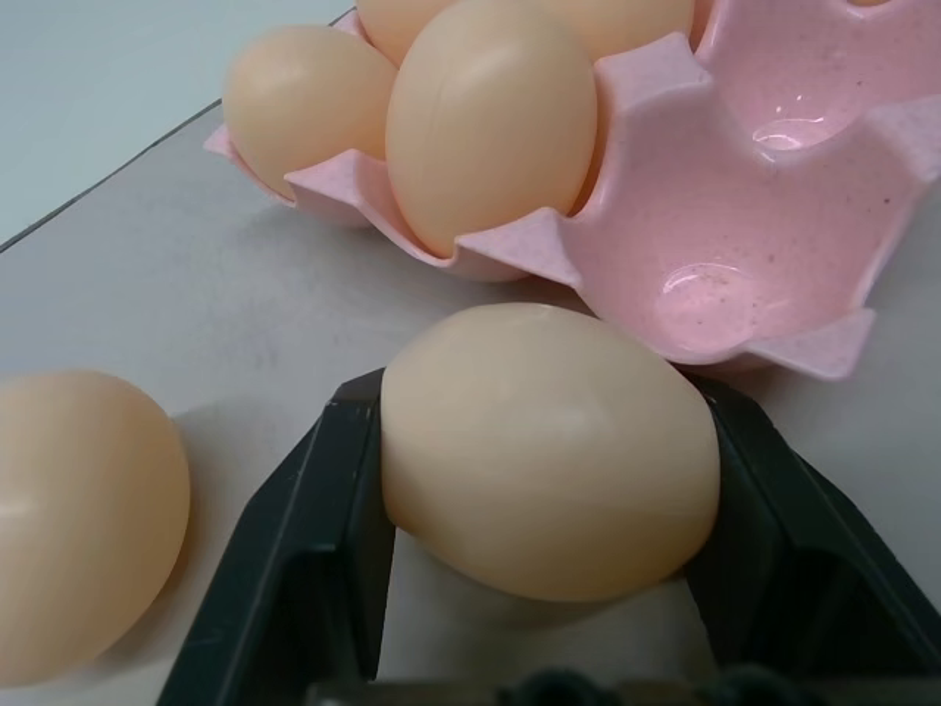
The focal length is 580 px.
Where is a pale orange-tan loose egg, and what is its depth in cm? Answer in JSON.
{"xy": [552, 449], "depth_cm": 6.4}
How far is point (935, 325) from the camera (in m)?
0.10
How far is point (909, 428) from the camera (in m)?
0.09
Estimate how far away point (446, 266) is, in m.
0.10
